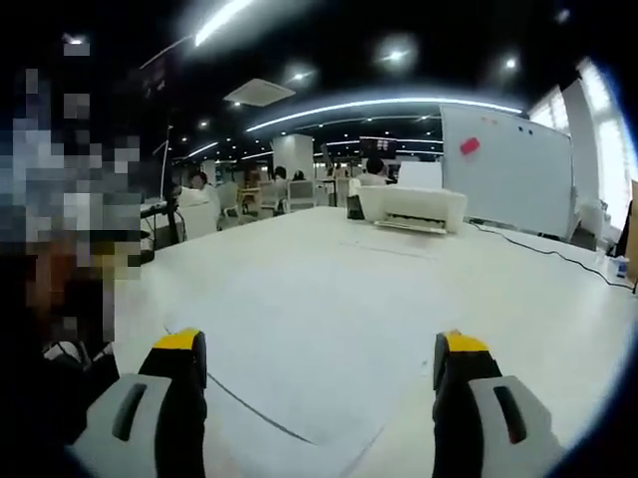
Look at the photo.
- How far from the camera would you say the spot at column 229, row 161 is (centimetres)? Just the number.
= 470.9
- What's the camera's distance to the spot at column 409, row 103 (centimetres)? Just the number.
= 336.6
- Seen from the camera, which is farther off, the spot at column 226, row 156 or the spot at column 314, row 381?
= spot at column 226, row 156
